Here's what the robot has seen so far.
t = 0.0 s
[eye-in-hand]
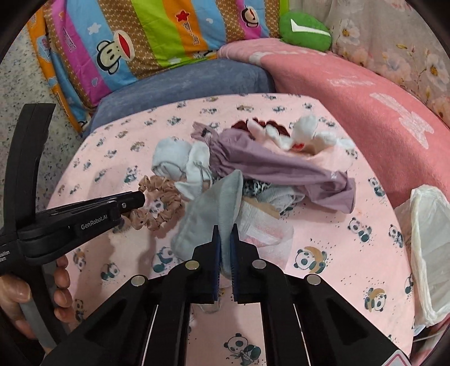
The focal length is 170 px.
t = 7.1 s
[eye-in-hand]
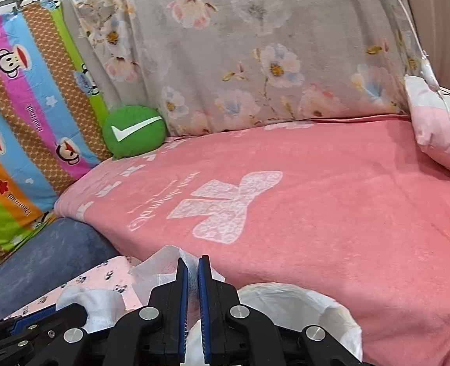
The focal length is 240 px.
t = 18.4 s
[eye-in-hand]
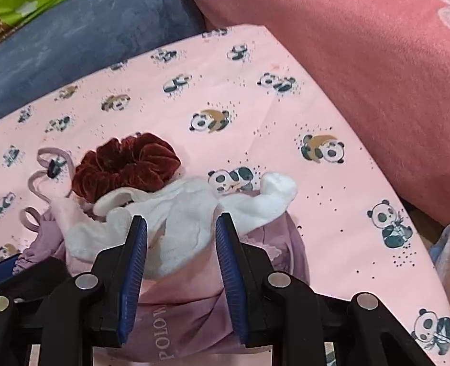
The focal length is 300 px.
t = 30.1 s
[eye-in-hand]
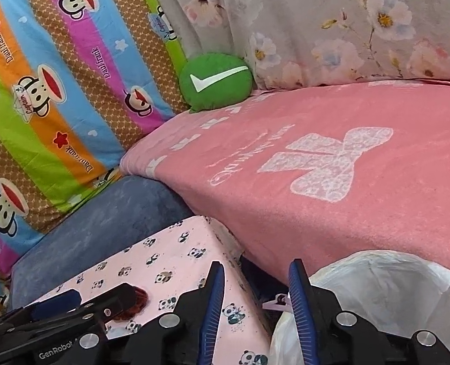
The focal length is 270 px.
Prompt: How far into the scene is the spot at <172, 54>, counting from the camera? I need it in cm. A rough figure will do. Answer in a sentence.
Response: The distance from the camera to the spot at <172, 54> is 119 cm.

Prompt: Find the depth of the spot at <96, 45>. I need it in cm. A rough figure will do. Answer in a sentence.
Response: The camera is separated from the spot at <96, 45> by 92 cm.

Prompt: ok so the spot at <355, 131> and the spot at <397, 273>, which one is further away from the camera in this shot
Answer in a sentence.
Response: From the camera's viewpoint, the farther of the spot at <355, 131> and the spot at <397, 273> is the spot at <355, 131>.

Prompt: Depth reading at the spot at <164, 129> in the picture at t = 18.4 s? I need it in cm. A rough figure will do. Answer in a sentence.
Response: The depth of the spot at <164, 129> in the picture at t = 18.4 s is 26 cm.

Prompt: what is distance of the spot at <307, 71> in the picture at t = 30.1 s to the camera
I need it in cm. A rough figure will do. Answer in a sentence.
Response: The photo places the spot at <307, 71> in the picture at t = 30.1 s at a depth of 99 cm.

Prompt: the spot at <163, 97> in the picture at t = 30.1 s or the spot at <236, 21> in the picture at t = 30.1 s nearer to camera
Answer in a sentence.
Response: In the comparison between the spot at <163, 97> in the picture at t = 30.1 s and the spot at <236, 21> in the picture at t = 30.1 s, the closer to the camera is the spot at <236, 21> in the picture at t = 30.1 s.

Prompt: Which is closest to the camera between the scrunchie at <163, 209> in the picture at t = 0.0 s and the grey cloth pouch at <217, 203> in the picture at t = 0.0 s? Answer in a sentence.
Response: Between the grey cloth pouch at <217, 203> in the picture at t = 0.0 s and the scrunchie at <163, 209> in the picture at t = 0.0 s, the nearer to the camera turns out to be the grey cloth pouch.

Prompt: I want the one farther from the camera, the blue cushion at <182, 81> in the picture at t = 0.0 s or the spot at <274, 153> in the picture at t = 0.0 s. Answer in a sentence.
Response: Of the blue cushion at <182, 81> in the picture at t = 0.0 s and the spot at <274, 153> in the picture at t = 0.0 s, the more remote from the camera is the blue cushion at <182, 81> in the picture at t = 0.0 s.

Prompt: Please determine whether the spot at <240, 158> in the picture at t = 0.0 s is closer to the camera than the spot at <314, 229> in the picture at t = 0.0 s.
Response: Yep.

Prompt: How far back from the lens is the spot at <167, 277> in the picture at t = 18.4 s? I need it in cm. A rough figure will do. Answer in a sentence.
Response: Along the camera's viewing axis, the spot at <167, 277> in the picture at t = 18.4 s is 13 cm out.

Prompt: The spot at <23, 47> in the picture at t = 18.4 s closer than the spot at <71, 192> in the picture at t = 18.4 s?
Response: Nope.

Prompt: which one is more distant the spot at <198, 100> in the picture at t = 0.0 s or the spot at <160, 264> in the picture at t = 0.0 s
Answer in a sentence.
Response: As for the spot at <198, 100> in the picture at t = 0.0 s and the spot at <160, 264> in the picture at t = 0.0 s, the farther away is the spot at <198, 100> in the picture at t = 0.0 s.

